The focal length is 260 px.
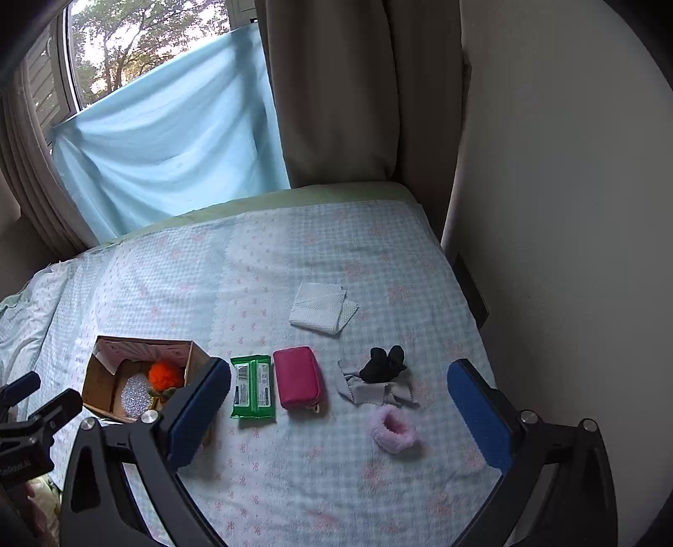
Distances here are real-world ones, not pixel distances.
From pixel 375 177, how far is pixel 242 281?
544 millimetres

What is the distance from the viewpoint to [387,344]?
1.471ft

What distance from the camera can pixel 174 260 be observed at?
0.662 meters

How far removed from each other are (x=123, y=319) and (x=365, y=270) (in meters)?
0.684

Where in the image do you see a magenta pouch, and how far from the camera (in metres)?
(297, 375), 0.396 metres

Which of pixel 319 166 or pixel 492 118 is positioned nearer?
pixel 492 118

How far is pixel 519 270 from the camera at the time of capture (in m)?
0.494

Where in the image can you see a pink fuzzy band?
(393, 426)

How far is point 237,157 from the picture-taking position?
90.2 centimetres

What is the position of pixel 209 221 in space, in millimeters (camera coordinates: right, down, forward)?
(-417, -217, 750)

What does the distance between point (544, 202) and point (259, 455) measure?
0.696m

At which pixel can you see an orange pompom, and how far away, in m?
[166, 375], 0.389 m

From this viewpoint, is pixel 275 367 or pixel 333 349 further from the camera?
pixel 333 349

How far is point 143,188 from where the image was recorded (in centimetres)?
90.2

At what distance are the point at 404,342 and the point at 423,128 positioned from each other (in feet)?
2.026

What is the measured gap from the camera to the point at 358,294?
0.523 meters

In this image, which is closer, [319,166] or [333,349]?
[333,349]

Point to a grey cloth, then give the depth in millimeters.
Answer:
(369, 393), 386 millimeters

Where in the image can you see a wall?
[567,210]

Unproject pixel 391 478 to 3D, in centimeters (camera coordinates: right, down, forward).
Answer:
(8.1, 28.4, 30.2)

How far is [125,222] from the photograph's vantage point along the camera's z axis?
40.29 inches

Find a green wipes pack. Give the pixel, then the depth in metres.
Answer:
(253,388), 0.401 metres

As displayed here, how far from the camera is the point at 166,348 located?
0.397 meters
